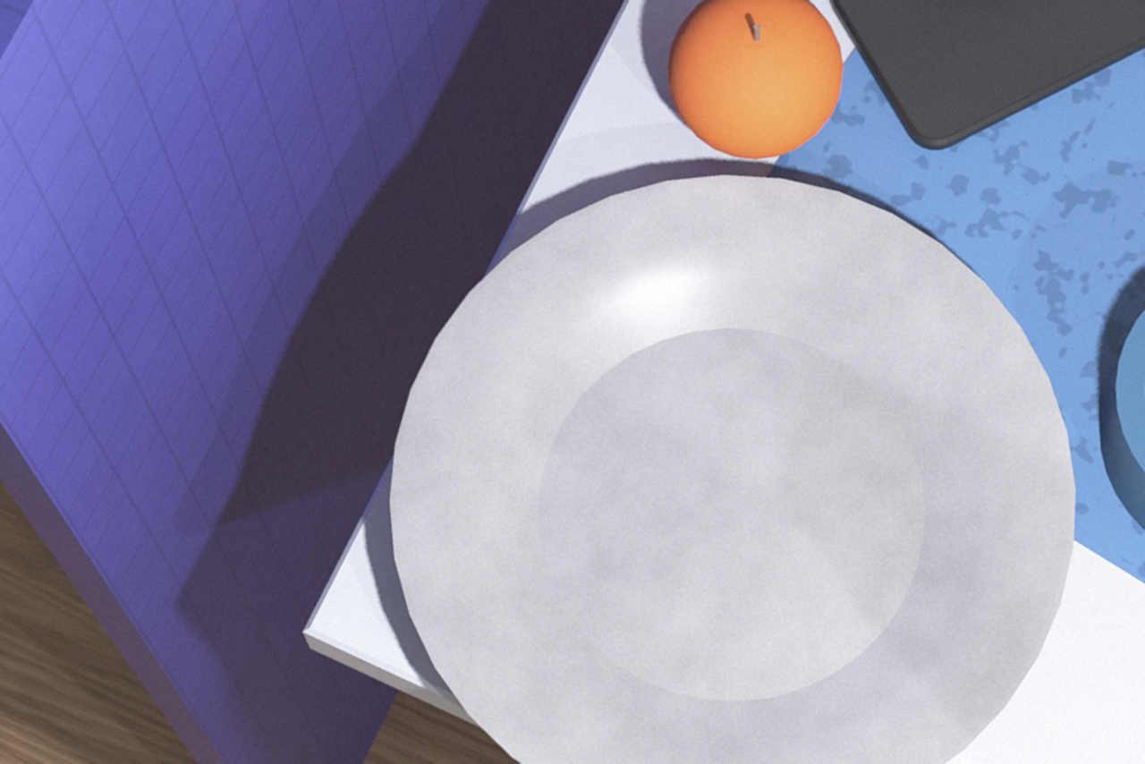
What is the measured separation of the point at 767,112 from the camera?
1172mm

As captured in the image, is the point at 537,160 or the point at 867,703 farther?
the point at 537,160

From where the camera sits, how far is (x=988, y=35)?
1.22 metres

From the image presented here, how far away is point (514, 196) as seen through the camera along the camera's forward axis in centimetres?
159.3

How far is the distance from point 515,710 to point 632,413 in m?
0.12

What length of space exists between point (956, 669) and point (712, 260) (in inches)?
6.63

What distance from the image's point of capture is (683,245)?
1.19m

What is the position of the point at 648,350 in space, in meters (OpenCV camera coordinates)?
(0.027, -0.011, 1.193)

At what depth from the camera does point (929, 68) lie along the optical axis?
1218mm

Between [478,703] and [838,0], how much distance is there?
291mm

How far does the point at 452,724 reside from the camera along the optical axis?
1.85 metres

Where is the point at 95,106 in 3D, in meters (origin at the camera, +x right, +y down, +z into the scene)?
(-0.138, -0.080, 0.980)

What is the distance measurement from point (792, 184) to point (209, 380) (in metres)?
0.22

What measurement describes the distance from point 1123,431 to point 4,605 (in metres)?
0.90

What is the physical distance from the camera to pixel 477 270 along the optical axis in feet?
5.19

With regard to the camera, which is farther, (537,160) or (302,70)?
(537,160)

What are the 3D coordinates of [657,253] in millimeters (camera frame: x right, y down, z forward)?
(30, -45, 1192)

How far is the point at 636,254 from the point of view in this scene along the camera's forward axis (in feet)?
3.91

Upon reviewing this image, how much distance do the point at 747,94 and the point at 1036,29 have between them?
122 millimetres

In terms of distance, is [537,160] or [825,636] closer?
[825,636]

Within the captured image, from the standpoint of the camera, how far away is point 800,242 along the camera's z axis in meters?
1.19
